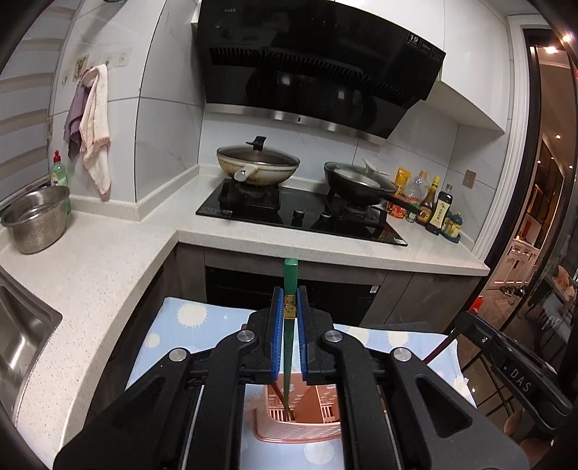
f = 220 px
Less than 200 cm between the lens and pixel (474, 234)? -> Yes.
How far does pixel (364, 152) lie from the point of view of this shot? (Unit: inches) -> 42.0 in.
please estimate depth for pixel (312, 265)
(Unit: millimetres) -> 655 mm.
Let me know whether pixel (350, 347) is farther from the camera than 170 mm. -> No.
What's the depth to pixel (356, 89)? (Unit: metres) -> 0.769 m.
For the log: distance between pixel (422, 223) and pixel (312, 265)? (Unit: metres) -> 0.771 m.
